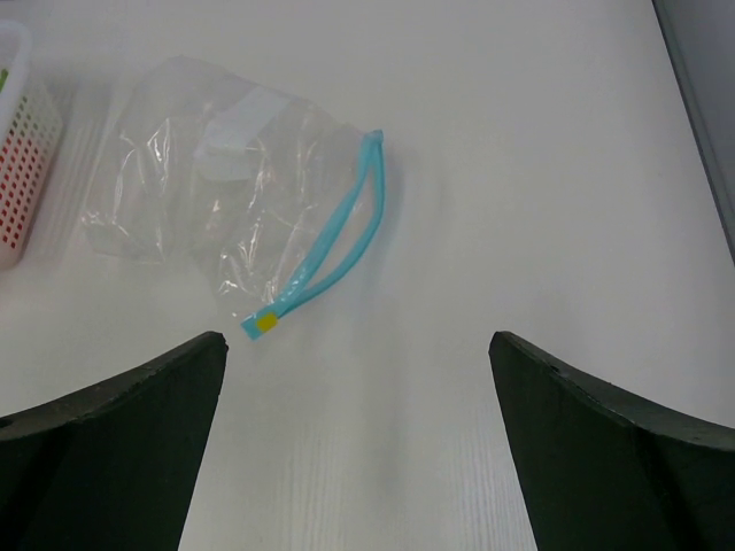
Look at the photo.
Input: From the camera, how far is point column 709, row 305?
Output: Close to 38.7 centimeters.
Input: Could you estimate how far point column 605, row 191 is from the camera?
Output: It's 43.7 centimeters away.
Input: Depth of point column 110, row 348 from the viewer?
Output: Depth: 41.3 centimeters.
Input: Is it the case that point column 130, row 167 is closer to the camera than point column 379, row 398?
Output: no
Input: How far does the camera sit from point column 317, row 447?
Output: Roughly 36.7 centimeters.
Input: Point column 549, row 293 is how far from the camera?
Output: It's roughly 40.1 centimeters from the lens.
Input: Estimate the true distance between point column 130, row 167 and point column 317, row 447.
Output: roughly 36.3 centimeters
